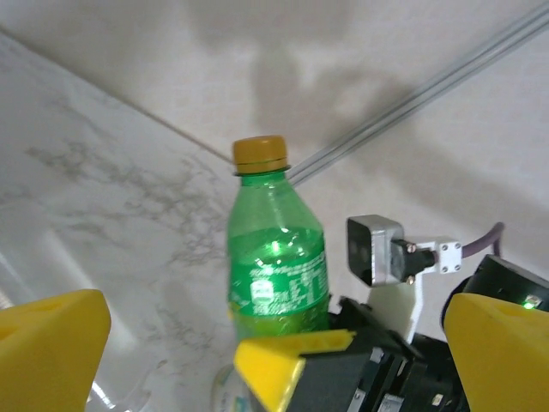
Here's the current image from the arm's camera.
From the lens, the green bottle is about 17.6 cm away.
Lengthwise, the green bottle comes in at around 10.9 cm.
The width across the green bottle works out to 5.5 cm.
